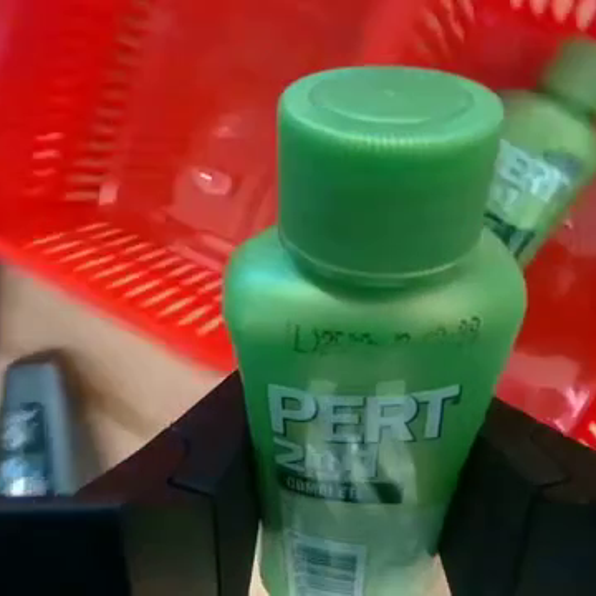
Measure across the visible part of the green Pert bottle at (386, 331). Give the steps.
Physical size ≈ 3.4 cm
Edges: (230, 331), (517, 331)
Size in the image = 517 - 230 = 287 px
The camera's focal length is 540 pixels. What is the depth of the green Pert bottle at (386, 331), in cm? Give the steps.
Depth = focal length · physical size / size in the image = 540 · 3.4 / 287 = 6.4 cm
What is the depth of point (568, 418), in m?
0.186
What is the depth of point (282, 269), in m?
0.062
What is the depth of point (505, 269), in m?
0.063
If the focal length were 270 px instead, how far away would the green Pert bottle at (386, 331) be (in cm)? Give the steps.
Depth = focal length · physical size / size in the image = 270 · 3.4 / 287 = 3.2 cm
